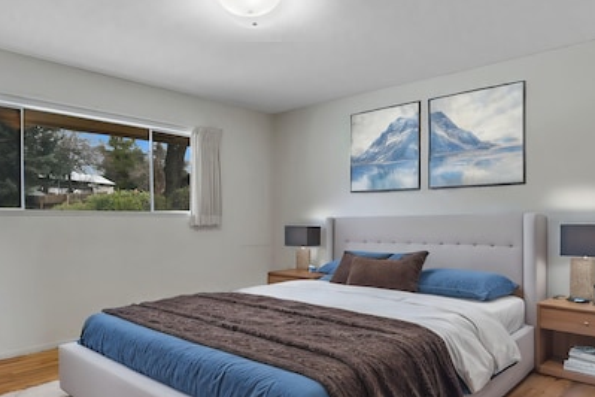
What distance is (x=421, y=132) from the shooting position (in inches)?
185

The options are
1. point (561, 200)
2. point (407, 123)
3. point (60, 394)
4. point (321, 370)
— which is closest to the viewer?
point (321, 370)

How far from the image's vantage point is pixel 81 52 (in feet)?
12.8

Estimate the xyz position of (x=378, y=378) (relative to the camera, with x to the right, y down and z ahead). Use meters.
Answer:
(0.35, 0.79, 1.91)

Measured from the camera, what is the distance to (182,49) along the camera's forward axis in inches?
152

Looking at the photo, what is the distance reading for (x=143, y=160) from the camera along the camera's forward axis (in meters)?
4.87

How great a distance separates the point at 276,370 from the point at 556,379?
100 inches

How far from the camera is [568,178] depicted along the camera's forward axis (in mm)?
3811

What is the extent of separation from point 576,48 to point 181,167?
394 centimetres

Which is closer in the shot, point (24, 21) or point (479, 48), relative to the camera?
point (24, 21)

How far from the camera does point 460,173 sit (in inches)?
173

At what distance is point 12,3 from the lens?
3.03 meters

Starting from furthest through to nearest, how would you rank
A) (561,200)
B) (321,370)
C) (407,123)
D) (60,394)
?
(407,123), (561,200), (60,394), (321,370)

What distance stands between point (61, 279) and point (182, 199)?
1.59m

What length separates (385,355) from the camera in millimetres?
2039

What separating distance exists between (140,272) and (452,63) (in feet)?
12.1

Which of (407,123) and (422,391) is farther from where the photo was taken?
(407,123)

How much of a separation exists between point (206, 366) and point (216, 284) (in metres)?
3.41

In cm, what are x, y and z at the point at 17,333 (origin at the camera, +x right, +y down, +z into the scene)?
(-247, 119, 377)

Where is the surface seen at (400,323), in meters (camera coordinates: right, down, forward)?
(0.59, 0.72, 2.54)

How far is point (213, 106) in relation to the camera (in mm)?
5498

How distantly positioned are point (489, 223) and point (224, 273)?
3.05 meters

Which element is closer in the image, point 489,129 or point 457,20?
point 457,20
